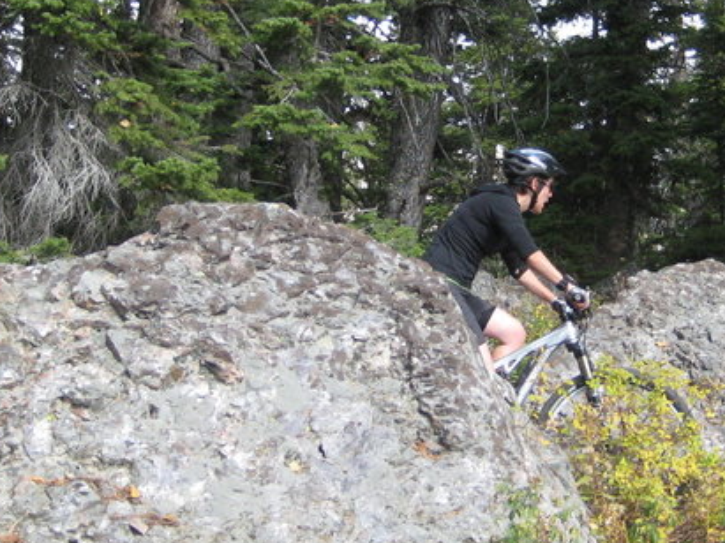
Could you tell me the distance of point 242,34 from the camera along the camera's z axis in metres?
11.5

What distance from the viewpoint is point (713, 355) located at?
25.8ft

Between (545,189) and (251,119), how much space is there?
4447 millimetres

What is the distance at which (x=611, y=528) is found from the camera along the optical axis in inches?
166

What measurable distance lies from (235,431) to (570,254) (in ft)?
38.3

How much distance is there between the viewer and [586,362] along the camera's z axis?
6.30m

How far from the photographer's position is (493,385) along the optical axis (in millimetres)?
5063

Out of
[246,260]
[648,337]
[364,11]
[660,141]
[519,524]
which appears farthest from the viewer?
[660,141]

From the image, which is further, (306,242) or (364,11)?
(364,11)

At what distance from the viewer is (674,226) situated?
20572 mm

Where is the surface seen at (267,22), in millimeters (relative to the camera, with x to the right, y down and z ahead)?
(-931, -2466, 10405)

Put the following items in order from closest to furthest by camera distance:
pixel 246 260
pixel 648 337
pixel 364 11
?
pixel 246 260, pixel 648 337, pixel 364 11

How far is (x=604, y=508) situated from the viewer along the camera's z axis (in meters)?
4.41

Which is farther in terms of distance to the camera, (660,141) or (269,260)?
(660,141)

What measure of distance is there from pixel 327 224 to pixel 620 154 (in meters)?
10.5

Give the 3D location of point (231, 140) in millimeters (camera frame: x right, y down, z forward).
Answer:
(-1505, -1538, 12404)

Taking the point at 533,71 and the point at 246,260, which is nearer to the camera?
the point at 246,260

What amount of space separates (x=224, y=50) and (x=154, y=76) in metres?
2.70

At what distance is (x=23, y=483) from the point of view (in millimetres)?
4219

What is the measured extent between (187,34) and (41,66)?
286 centimetres

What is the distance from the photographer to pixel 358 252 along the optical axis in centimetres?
537

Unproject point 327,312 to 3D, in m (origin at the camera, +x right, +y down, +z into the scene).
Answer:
(-0.16, 0.20, 5.09)

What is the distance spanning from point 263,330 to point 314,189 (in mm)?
6569
